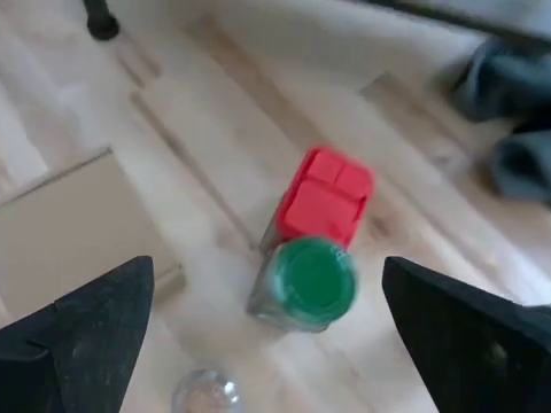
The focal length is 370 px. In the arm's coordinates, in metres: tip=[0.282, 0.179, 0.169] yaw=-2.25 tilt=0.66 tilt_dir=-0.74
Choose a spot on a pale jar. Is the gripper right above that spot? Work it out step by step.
Pale jar: pixel (203, 394)
Where the gripper would land: (238, 304)
Gap right in the picture: about -0.023 m
Gap up in the picture: about -0.053 m
Picture right, in the arm's axes = (cos(yaw), sin(yaw)) = (cos(-2.25), sin(-2.25)) = (-0.628, -0.778)
Picture up, in the arm's axes = (-sin(yaw), cos(yaw)) = (0.778, -0.628)
Move = gap right * picture right + gap up * picture up = -0.023 * (-0.628, -0.778) + (-0.053) * (0.778, -0.628) = (-0.027, 0.051) m
Target = tip + move = (0.282, 0.179) + (-0.027, 0.051) = (0.255, 0.230) m
Distance to move = sqrt((-0.027)^2 + 0.051^2) = 0.058 m
Lined up (within 0.02 m)? 0.058 >= 0.02, so no
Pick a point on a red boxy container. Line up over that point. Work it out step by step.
Red boxy container: pixel (321, 196)
Where the gripper would land: (238, 304)
Gap right in the picture: about 0.046 m
Gap up in the picture: about 0.060 m
Picture right, in the arm's axes = (cos(yaw), sin(yaw)) = (cos(-2.25), sin(-2.25)) = (-0.628, -0.778)
Picture up, in the arm's axes = (-sin(yaw), cos(yaw)) = (0.778, -0.628)
Move = gap right * picture right + gap up * picture up = 0.046 * (-0.628, -0.778) + 0.060 * (0.778, -0.628) = (0.018, -0.073) m
Target = tip + move = (0.282, 0.179) + (0.018, -0.073) = (0.300, 0.106) m
Distance to move = sqrt(0.018^2 + (-0.073)^2) = 0.075 m
Lined up before the move (within 0.02 m)? 0.075 >= 0.02, so no
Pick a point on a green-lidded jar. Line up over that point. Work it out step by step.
Green-lidded jar: pixel (308, 281)
Where the gripper would land: (238, 304)
Gap right in the picture: about 0.028 m
Gap up in the picture: about 0.006 m
Picture right, in the arm's axes = (cos(yaw), sin(yaw)) = (cos(-2.25), sin(-2.25)) = (-0.628, -0.778)
Picture up, in the arm's axes = (-sin(yaw), cos(yaw)) = (0.778, -0.628)
Move = gap right * picture right + gap up * picture up = 0.028 * (-0.628, -0.778) + 0.006 * (0.778, -0.628) = (-0.013, -0.026) m
Target = tip + move = (0.282, 0.179) + (-0.013, -0.026) = (0.269, 0.153) m
Distance to move = sqrt((-0.013)^2 + (-0.026)^2) = 0.029 m
Lined up before the move (within 0.02 m)? 0.029 >= 0.02, so no
